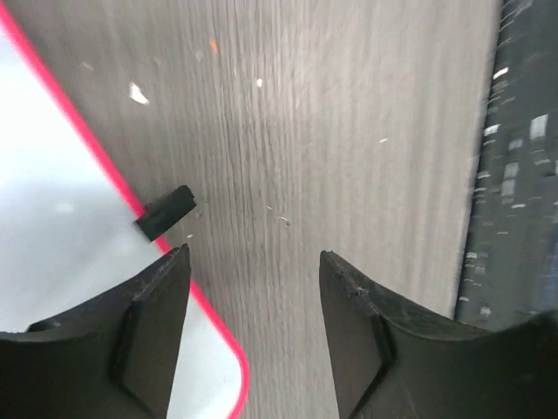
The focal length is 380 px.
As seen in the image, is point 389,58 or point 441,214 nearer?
point 389,58

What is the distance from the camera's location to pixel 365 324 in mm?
86

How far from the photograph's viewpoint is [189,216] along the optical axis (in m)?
0.215

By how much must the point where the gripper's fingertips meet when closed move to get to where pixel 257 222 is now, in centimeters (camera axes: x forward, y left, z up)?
(7.4, 0.3, 1.1)

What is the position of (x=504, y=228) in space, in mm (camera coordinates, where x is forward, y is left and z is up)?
(249, -145, -12)

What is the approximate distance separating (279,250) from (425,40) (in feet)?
0.464

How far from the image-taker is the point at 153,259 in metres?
0.200

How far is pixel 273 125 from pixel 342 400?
141mm

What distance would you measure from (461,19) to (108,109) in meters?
0.191

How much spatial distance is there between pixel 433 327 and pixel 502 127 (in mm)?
195

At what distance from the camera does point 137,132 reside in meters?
0.196

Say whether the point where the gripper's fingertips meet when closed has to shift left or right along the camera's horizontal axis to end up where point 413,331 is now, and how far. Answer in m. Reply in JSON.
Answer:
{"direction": "right", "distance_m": 0.035}

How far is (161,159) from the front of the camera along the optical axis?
0.202 meters

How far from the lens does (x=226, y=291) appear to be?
235 millimetres

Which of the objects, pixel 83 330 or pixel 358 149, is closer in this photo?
pixel 83 330

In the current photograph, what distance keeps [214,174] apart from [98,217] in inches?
2.55

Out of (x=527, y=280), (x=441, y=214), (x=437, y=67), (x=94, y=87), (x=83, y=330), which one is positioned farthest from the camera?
(x=527, y=280)

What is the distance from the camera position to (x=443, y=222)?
0.792 feet

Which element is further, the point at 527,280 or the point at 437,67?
the point at 527,280

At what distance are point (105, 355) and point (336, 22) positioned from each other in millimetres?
186

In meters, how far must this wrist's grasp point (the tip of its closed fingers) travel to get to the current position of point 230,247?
0.079

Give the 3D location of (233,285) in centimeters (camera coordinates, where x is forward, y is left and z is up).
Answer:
(23.4, 2.9, -4.7)

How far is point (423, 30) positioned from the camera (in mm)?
201

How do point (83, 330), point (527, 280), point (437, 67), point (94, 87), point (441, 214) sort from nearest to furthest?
1. point (83, 330)
2. point (94, 87)
3. point (437, 67)
4. point (441, 214)
5. point (527, 280)

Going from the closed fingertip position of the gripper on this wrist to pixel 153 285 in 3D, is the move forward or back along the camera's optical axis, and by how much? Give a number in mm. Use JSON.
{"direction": "back", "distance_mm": 47}

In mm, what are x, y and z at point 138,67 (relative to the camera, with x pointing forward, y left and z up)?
(186, 71, 71)

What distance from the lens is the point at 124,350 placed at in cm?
7.6
